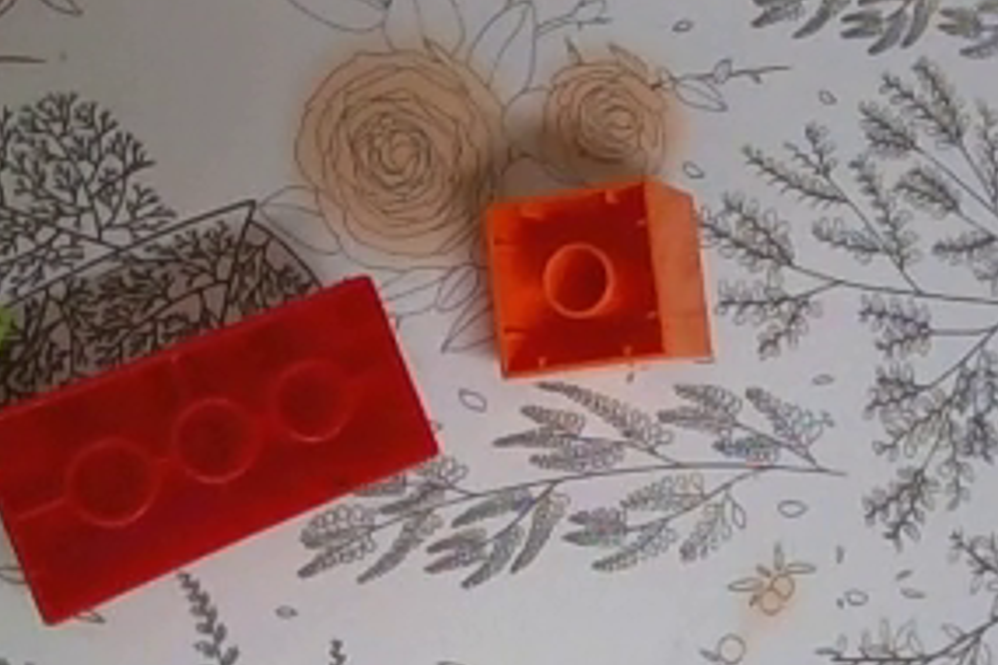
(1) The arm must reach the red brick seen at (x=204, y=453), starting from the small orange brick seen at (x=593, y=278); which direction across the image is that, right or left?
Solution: left
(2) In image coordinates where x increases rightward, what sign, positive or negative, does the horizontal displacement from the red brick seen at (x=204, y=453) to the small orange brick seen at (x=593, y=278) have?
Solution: positive
